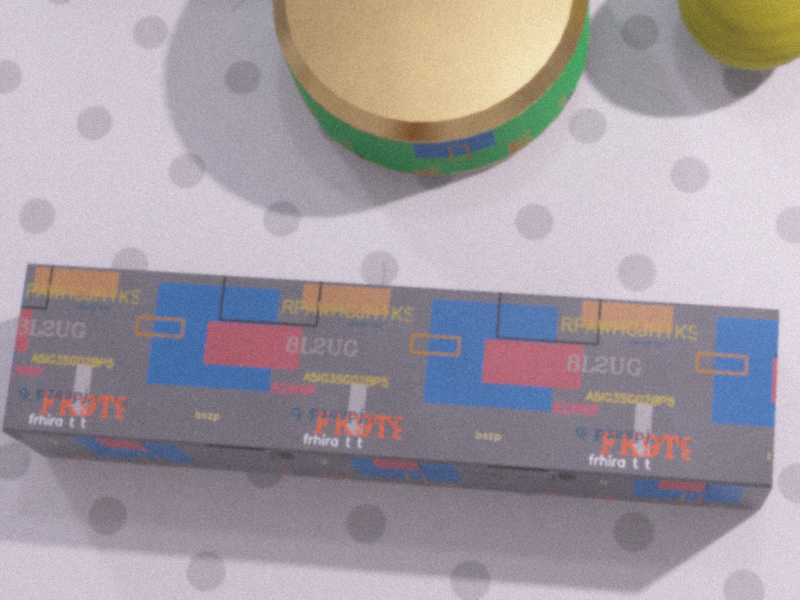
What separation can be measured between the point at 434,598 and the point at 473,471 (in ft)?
0.14

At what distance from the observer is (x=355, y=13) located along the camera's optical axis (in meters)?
0.47

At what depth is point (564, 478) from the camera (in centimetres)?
44.3

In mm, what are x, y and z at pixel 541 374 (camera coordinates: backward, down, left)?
(-442, 18, -35)

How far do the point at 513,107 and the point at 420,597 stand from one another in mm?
130

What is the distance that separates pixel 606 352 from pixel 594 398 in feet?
0.04

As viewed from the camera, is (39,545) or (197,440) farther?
(39,545)

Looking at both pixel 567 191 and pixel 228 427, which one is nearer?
pixel 228 427

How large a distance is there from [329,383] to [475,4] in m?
0.11

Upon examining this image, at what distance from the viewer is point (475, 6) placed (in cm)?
47.2

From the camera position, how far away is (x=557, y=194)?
493mm

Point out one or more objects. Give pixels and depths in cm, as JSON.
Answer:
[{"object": "box", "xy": [398, 384], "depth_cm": 44.5}]

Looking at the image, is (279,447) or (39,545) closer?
(279,447)

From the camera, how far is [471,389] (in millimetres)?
443

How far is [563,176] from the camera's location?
0.49 metres

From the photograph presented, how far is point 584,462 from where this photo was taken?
1.426ft

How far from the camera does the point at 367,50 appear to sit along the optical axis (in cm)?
47.2

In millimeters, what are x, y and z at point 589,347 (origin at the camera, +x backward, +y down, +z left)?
(-442, 12, -47)
